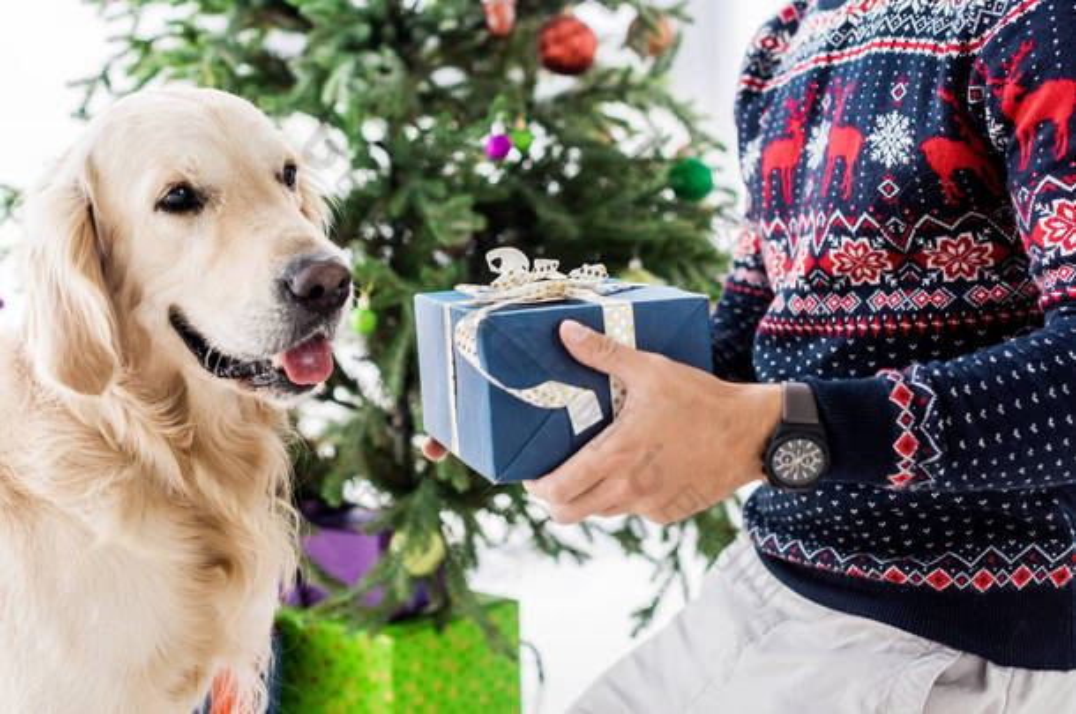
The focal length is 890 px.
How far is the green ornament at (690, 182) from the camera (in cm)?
197.1
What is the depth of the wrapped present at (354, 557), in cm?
198.1
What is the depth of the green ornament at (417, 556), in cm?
175.8
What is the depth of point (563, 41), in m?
1.821
